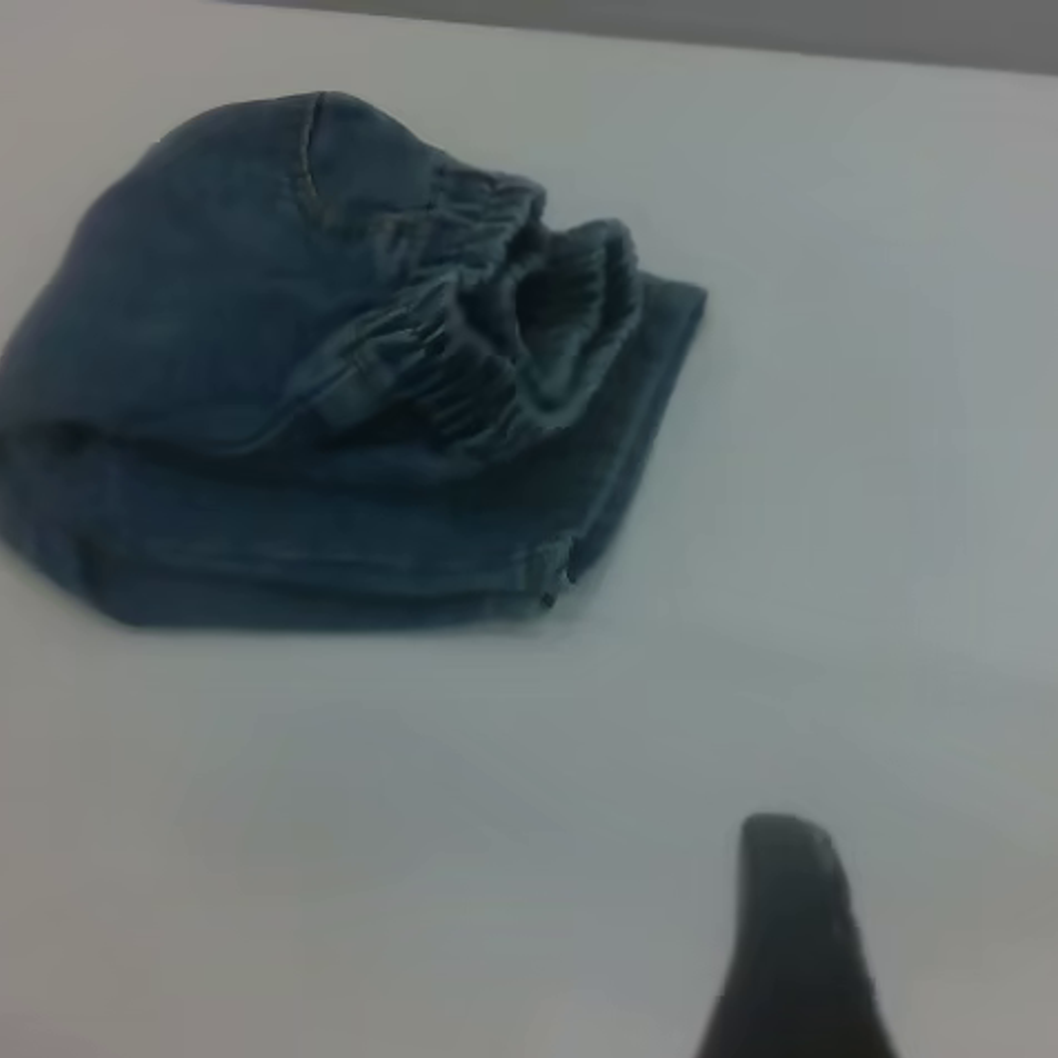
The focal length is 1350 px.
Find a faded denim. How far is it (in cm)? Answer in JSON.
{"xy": [312, 387], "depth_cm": 49.9}
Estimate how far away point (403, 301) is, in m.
0.496
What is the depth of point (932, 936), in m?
0.450
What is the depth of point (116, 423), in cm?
52.3
